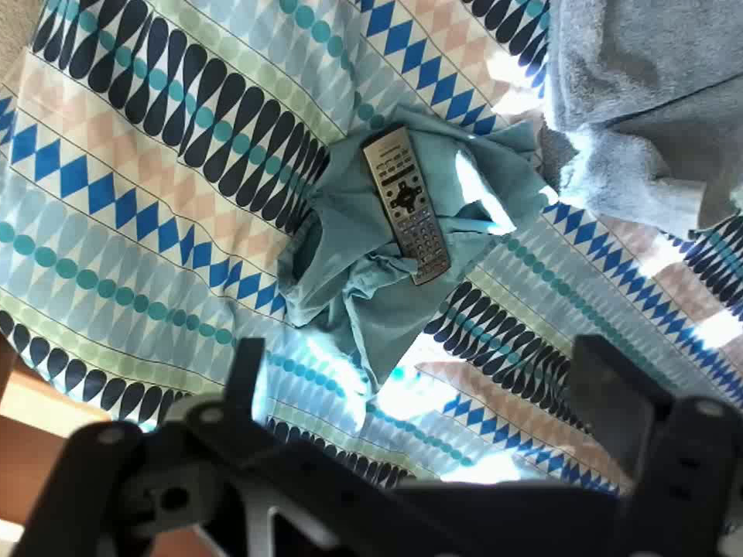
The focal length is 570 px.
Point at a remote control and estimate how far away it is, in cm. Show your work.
Pixel: (408, 204)
Endpoints: (382, 133), (431, 281)
Apparent size = √((431 - 382)² + (281 - 133)²) = 156 px
True size ≈ 18.1 cm
Depth = focal length · true size / apparent size = 570 · 18.1 / 156 = 66.1 cm
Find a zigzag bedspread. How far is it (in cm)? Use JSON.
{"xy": [125, 224], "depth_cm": 50.9}
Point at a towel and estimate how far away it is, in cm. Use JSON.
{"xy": [675, 100], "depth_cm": 64.1}
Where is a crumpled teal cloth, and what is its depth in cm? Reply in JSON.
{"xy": [392, 316], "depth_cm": 67.1}
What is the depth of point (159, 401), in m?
0.56
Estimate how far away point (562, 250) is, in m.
0.75
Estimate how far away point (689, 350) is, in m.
0.91
